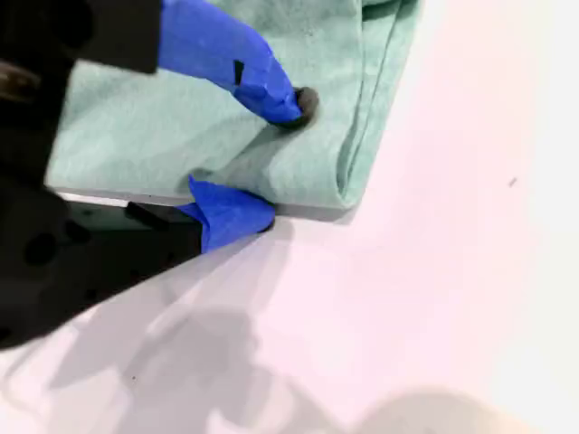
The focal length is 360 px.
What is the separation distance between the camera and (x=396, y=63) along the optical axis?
0.142m
